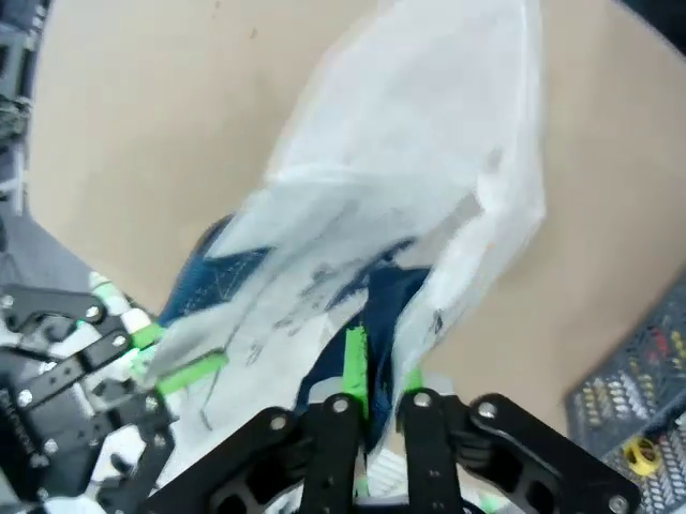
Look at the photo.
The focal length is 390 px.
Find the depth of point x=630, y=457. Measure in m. 0.367 m
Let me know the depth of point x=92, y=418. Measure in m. 0.137 m
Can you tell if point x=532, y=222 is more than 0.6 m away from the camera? No
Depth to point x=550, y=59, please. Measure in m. 0.271 m
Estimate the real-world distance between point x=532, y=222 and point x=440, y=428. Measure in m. 0.297 m
